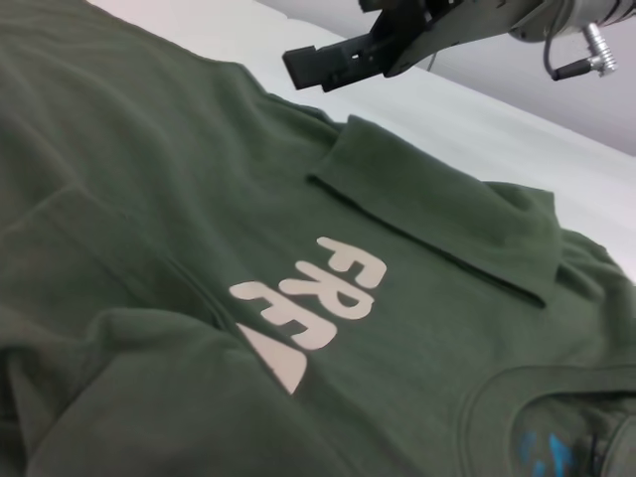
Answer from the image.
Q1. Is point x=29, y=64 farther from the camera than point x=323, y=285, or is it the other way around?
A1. Point x=29, y=64

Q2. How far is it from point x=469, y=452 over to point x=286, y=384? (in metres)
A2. 0.084 m

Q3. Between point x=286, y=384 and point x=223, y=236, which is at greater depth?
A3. Point x=223, y=236

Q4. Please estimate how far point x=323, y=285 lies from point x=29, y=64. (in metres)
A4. 0.308 m

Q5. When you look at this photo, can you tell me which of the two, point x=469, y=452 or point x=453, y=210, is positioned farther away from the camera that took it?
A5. Point x=453, y=210

